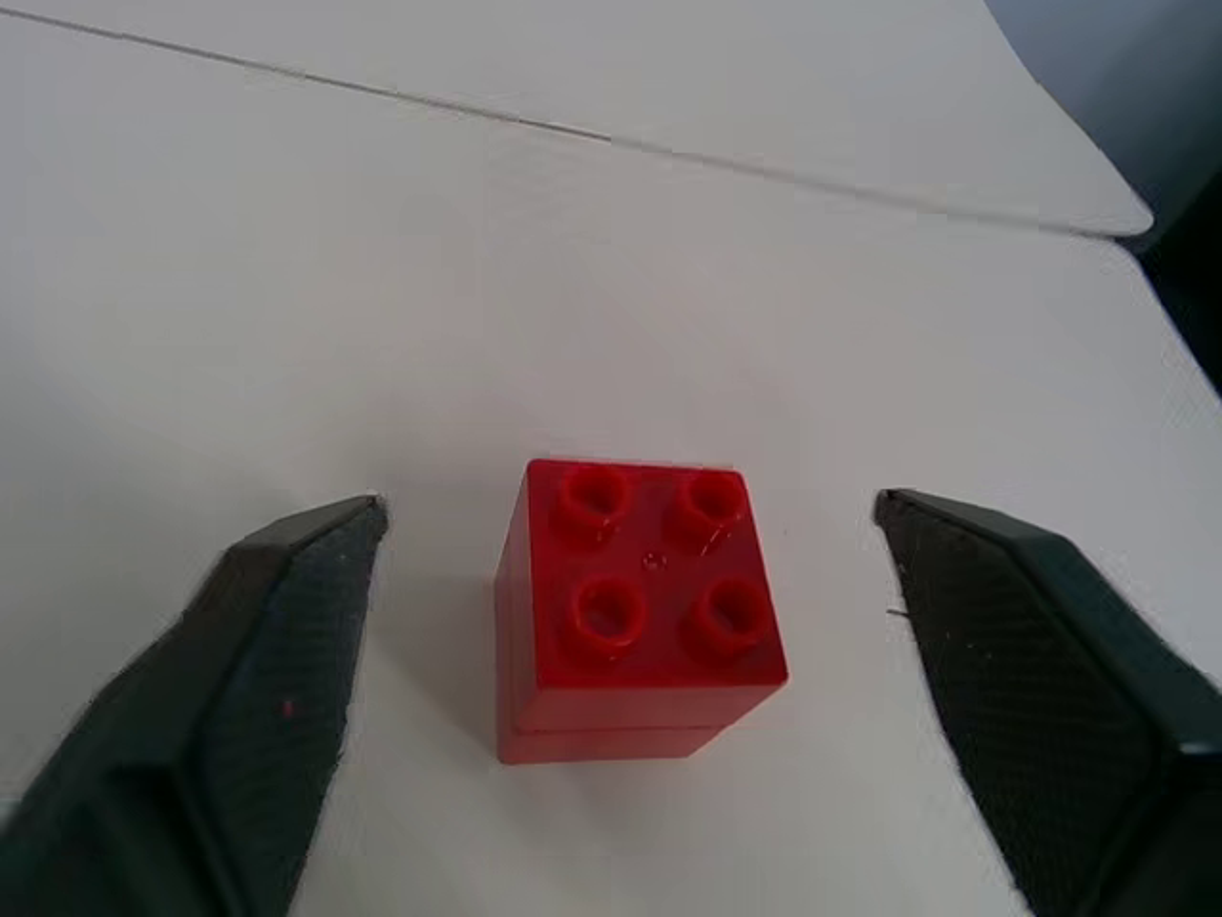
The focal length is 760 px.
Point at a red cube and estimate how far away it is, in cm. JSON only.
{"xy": [638, 639], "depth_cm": 9.4}
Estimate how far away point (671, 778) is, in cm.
11.9
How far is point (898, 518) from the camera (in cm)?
10.1
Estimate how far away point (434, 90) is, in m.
0.22
